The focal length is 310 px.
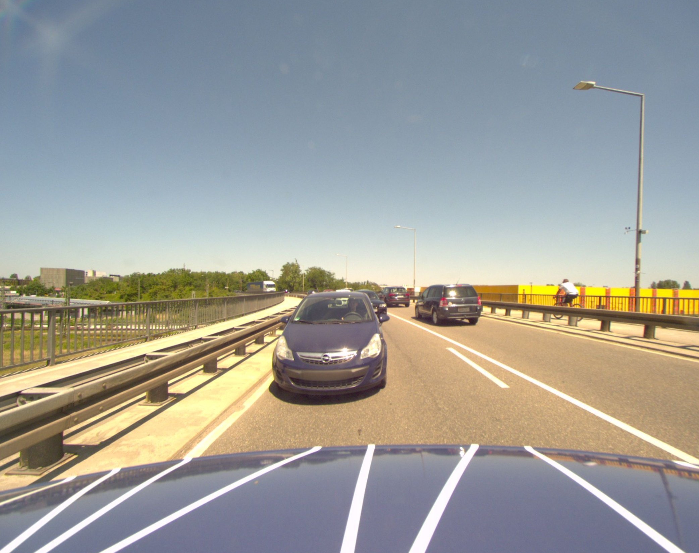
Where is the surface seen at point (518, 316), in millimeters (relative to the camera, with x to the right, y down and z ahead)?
(8563, 2000, 14754)

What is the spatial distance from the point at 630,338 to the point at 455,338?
16.0 feet

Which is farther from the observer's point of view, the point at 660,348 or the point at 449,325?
the point at 449,325

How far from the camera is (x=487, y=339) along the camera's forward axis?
8957 millimetres

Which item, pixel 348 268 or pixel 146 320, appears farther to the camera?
pixel 348 268

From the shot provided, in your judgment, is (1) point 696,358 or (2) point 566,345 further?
(2) point 566,345

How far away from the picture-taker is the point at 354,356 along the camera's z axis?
4102 millimetres

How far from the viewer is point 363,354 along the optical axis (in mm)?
4152

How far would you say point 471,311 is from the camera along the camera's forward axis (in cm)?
1043

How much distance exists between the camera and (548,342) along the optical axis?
833 centimetres

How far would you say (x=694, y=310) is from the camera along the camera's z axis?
828cm

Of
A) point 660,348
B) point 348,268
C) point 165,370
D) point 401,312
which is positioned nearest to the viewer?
point 165,370

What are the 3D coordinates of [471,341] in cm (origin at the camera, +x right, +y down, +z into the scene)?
(365, 194, 875)

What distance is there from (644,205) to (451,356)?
1006 centimetres

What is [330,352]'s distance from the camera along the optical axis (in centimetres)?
408

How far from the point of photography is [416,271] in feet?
119

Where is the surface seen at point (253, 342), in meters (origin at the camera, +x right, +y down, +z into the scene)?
(-1.96, 1.38, 6.47)

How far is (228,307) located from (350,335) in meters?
9.62

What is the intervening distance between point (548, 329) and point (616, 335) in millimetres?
1962

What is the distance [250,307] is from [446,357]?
1152 centimetres

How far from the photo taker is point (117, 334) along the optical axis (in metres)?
6.97

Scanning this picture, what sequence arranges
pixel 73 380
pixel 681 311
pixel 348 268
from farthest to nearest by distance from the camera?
pixel 348 268 → pixel 681 311 → pixel 73 380

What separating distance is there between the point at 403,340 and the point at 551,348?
159 inches
